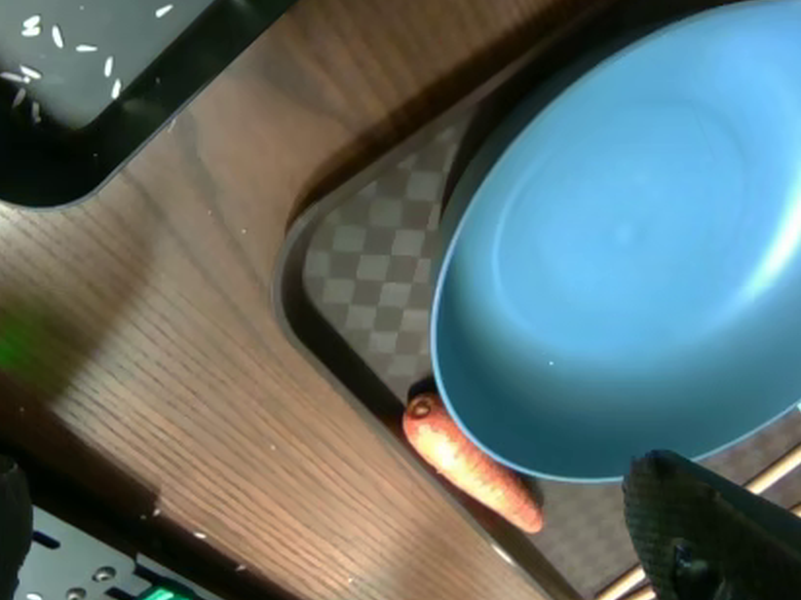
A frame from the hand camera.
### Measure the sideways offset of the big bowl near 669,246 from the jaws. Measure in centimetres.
right: 15

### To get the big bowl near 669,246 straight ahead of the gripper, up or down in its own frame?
down

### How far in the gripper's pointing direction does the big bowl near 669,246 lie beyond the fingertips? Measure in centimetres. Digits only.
18

